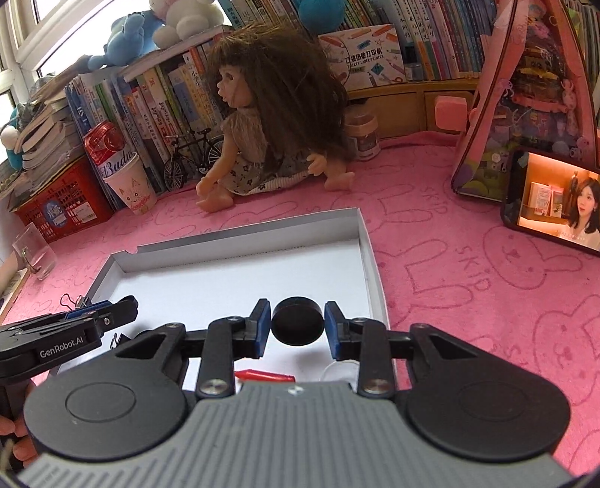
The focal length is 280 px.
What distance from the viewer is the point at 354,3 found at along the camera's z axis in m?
0.31

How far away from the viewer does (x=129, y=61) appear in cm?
38.2

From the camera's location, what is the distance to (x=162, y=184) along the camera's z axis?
0.49m

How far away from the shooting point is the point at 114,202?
0.51 meters

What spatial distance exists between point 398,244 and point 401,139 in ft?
0.71

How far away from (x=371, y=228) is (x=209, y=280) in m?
0.17

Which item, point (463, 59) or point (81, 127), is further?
point (81, 127)

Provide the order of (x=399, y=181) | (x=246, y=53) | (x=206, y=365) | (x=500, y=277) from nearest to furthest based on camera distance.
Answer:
1. (x=206, y=365)
2. (x=500, y=277)
3. (x=246, y=53)
4. (x=399, y=181)

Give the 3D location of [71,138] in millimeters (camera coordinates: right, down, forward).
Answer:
(-440, -197, 387)

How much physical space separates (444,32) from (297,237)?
15.57 inches

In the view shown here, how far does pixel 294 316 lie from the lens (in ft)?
0.47

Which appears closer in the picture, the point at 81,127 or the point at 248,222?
the point at 248,222

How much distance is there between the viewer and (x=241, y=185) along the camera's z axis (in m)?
0.38

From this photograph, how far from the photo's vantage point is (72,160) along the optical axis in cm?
40.1

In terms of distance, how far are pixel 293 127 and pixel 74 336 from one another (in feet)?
0.96

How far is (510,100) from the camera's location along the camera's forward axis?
0.18 m

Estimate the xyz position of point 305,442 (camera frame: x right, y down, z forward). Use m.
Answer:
(0.002, 0.036, 0.041)

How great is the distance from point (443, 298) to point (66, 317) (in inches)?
12.19

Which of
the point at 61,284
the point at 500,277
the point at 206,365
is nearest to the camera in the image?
the point at 206,365

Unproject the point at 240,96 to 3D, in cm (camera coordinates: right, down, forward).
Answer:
(-6.8, -17.5, 30.8)

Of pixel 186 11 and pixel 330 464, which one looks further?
pixel 186 11

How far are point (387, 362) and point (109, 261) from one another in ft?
1.11

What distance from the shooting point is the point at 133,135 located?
0.43 metres
